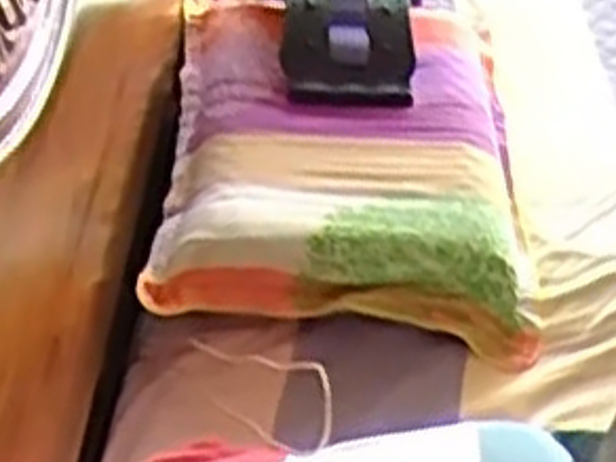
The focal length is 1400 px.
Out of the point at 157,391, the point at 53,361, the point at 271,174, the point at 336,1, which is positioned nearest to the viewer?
the point at 53,361

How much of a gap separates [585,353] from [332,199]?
1.032ft

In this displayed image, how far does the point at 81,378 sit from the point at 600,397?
49.9 centimetres

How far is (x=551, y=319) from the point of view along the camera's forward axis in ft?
4.772

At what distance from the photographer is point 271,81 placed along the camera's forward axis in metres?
1.769

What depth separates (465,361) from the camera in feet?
4.688

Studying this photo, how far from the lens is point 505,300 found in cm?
146.8

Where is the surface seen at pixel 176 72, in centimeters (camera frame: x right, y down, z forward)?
(-17.4, -21.0, 187.5)

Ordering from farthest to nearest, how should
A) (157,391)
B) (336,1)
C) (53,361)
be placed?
(336,1)
(157,391)
(53,361)

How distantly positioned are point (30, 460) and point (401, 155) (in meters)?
0.632

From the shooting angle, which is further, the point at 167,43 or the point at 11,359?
the point at 167,43

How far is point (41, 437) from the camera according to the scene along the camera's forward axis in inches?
45.78

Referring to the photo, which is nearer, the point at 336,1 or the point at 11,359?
the point at 11,359

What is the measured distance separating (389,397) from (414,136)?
15.51 inches

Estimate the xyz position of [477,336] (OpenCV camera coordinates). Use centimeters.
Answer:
(17.7, 11.0, 145.3)

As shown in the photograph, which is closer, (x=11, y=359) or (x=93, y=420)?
(x=11, y=359)

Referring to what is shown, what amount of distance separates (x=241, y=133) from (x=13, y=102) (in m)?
0.515

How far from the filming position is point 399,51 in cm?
174.7

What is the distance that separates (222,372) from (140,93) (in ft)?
1.366

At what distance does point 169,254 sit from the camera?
1.451 meters

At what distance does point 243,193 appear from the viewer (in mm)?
1508

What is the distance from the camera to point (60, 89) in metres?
1.297

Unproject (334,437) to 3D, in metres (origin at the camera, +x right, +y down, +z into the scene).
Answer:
(0.023, 0.183, 1.240)
